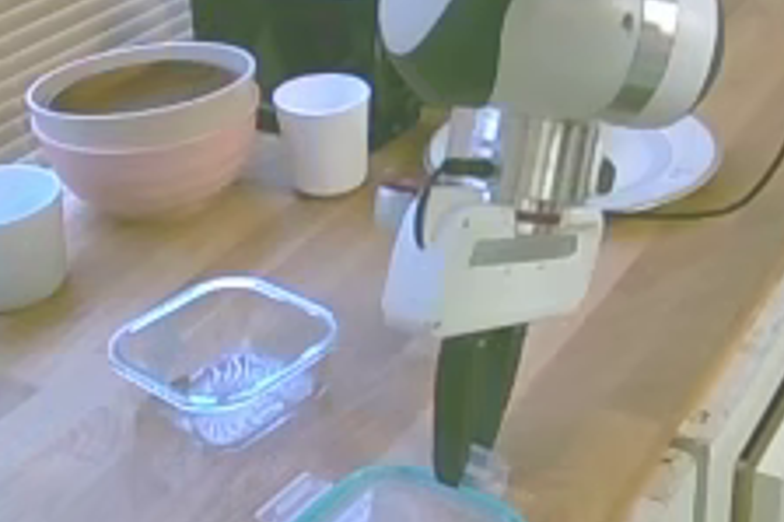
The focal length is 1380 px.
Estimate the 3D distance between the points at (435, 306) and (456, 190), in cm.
6.5
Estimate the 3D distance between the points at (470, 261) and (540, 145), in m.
0.08
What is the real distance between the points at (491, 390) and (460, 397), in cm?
4.1
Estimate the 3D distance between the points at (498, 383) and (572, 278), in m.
0.09
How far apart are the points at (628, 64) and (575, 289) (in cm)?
23.6
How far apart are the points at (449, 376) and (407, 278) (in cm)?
9.4
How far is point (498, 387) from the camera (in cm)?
84.2
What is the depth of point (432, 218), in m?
0.74
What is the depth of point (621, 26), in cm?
67.7
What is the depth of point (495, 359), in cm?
84.3
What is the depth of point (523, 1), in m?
0.64
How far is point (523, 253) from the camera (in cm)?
81.3
